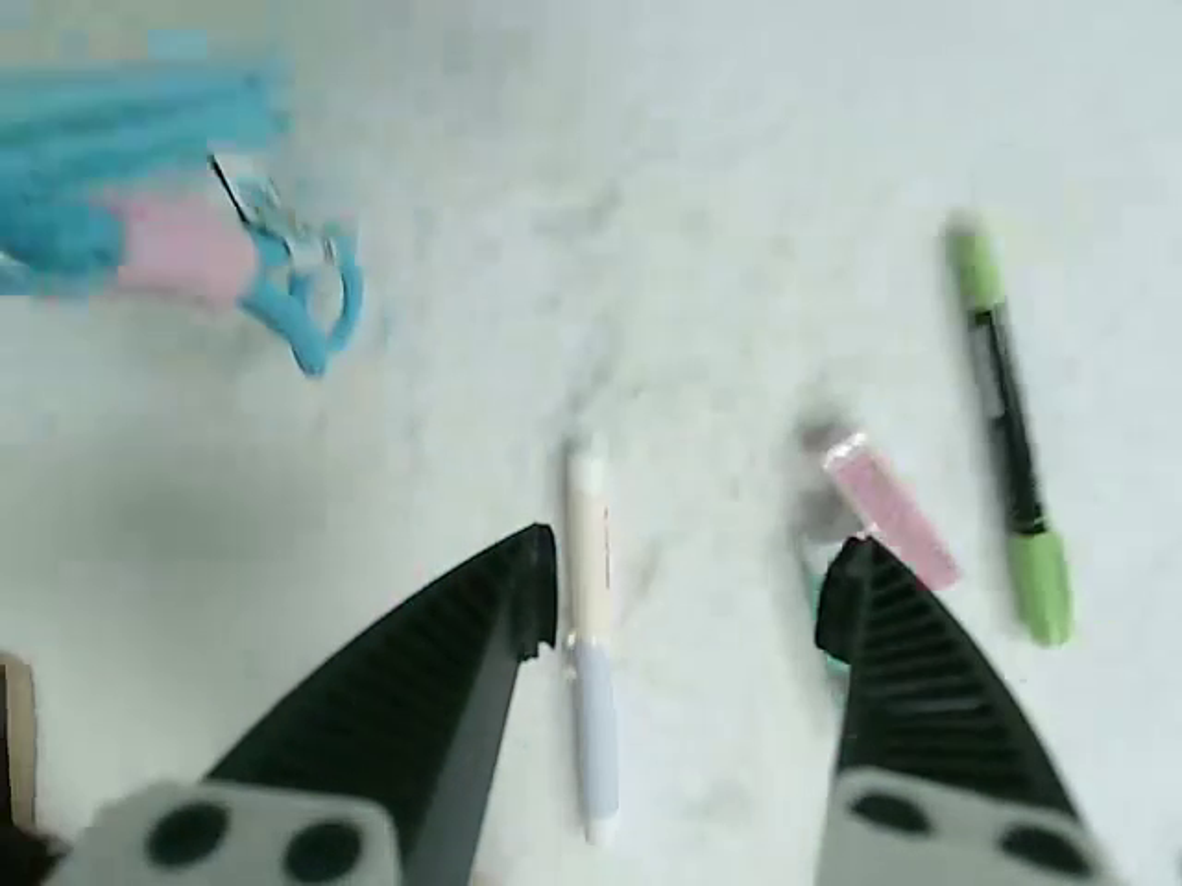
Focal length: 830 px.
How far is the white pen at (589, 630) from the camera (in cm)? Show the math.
Physical span ≈ 13.2 cm
Edge pixels: (582, 442), (597, 839)
Span in pixels = √((597 − 582)² + (839 − 442)²) = 397 px
Distance = focal length × physical span / span in pixels = 830 × 13.2 / 397 = 27.6 cm
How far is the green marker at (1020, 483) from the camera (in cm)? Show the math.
Physical span ≈ 14.1 cm
Edge pixels: (969, 221), (1052, 645)
Span in pixels = √((1052 − 969)² + (645 − 221)²) = 432 px
Distance = focal length × physical span / span in pixels = 830 × 14.1 / 432 = 27.1 cm
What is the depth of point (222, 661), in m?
0.27
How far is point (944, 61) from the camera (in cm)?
26.3
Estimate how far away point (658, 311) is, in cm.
26.3
